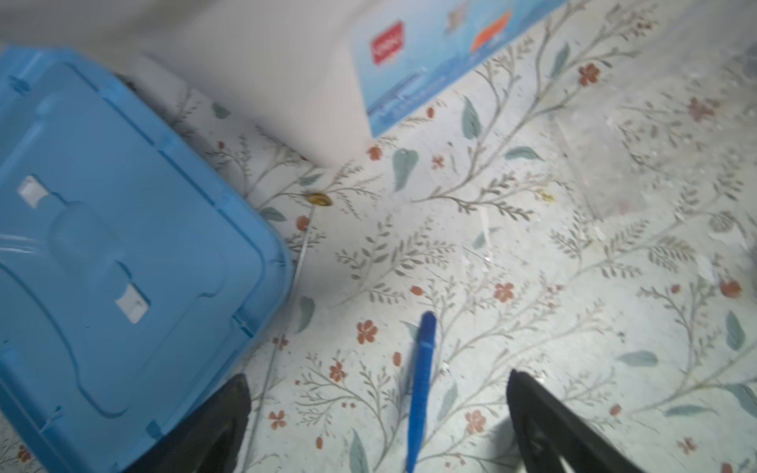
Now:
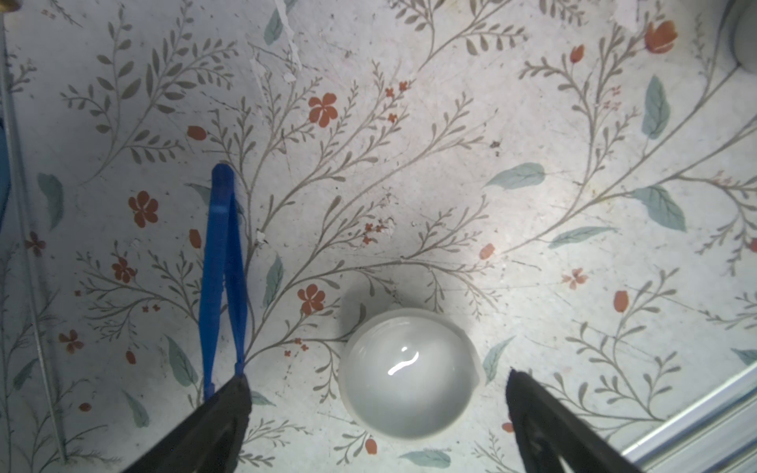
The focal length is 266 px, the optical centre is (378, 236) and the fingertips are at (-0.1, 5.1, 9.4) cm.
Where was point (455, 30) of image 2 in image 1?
[594, 261]
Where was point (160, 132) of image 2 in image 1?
[392, 286]
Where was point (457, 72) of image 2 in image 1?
[596, 285]
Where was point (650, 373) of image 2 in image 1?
out of view
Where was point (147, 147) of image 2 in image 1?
[381, 293]
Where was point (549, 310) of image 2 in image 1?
[668, 468]
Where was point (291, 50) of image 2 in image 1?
[488, 254]
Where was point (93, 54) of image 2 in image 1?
[364, 235]
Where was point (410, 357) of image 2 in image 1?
out of view
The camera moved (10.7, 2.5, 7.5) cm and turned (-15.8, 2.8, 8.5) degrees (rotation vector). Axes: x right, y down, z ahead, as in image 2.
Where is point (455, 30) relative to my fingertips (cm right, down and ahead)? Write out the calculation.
Same point in image 1: (594, 261)
Lens distortion: small, but non-square pixels can throw off triangulation
Estimated depth ≈ 11.3 cm
Right of the camera ≈ 3.2 cm
Down from the camera ≈ -8.2 cm
From the fingertips = (right, down, depth) − fingertips = (3.2, -8.2, 11.3) − (-0.1, 5.1, 9.4) = (3.3, -13.3, 1.9) cm
Is that point where the fingertips would close? no
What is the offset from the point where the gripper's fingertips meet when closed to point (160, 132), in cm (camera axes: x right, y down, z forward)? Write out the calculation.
Same point in image 1: (392, 286)
Lens distortion: small
Corrected for the turn = (392, 286) rotated by (15.8, -2.8, -8.5) degrees = (381, 211)
Disparity in x = 381 − 160 = 221 px
Pixels from centre = 381 − 378 = 3 px
Depth = (focal length × move right − pixels from centre × move ahead) ÷ disparity = (266 × 10.7 − 3 × 7.5) ÷ 221 = (2846.2 − 22.5) ÷ 221 = 2823.7 ÷ 221 = 12.8 cm
Right of the camera ≈ -10.5 cm
Down from the camera ≈ -4.7 cm
From the fingertips = (right, down, depth) − fingertips = (-10.5, -4.7, 12.8) − (-0.1, 5.1, 9.4) = (-10.4, -9.8, 3.4) cm
Is that point where the fingertips would close? no
